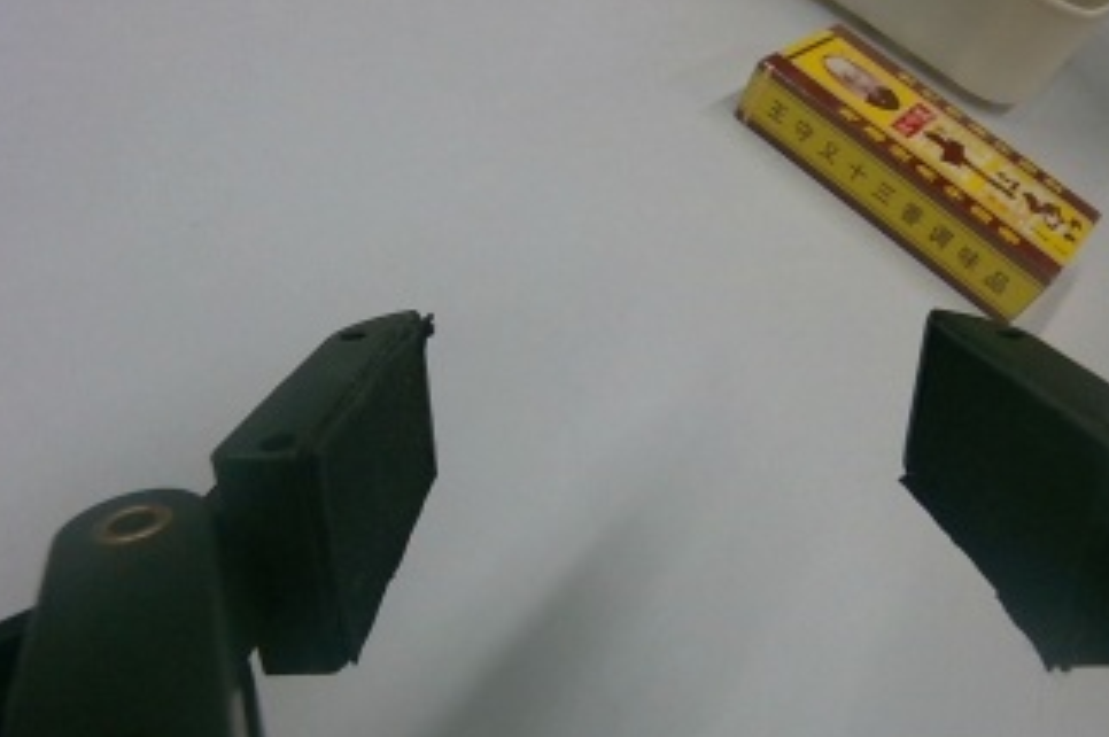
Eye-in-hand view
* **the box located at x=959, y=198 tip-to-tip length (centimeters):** 11.7
